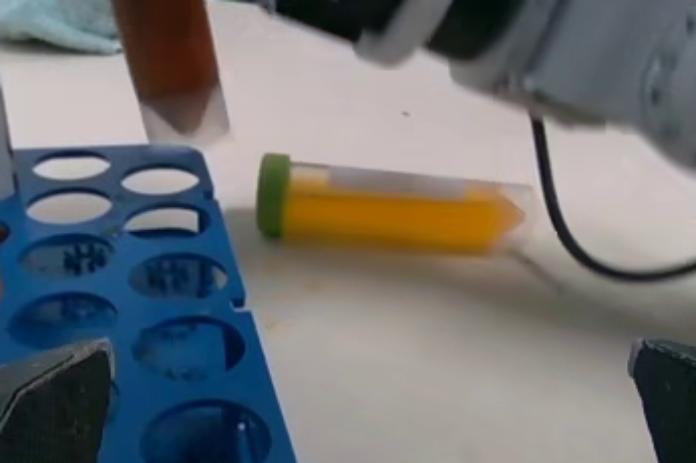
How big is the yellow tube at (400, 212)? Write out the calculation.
Actual size: about 10.9 cm
Edges: (258, 194), (515, 228)
Size in the image = sqrt((515 - 258)^2 + (228 - 194)^2) = 259 px
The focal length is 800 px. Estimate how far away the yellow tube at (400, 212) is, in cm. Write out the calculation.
Distance = focal length * actual size / size in the image = 800 * 10.9 / 259 = 33.7 cm
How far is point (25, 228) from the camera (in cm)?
24.5
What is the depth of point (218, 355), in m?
0.208
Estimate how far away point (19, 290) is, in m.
0.216
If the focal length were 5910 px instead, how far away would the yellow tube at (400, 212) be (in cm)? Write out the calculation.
Distance = focal length * actual size / size in the image = 5910 * 10.9 / 259 = 248.7 cm
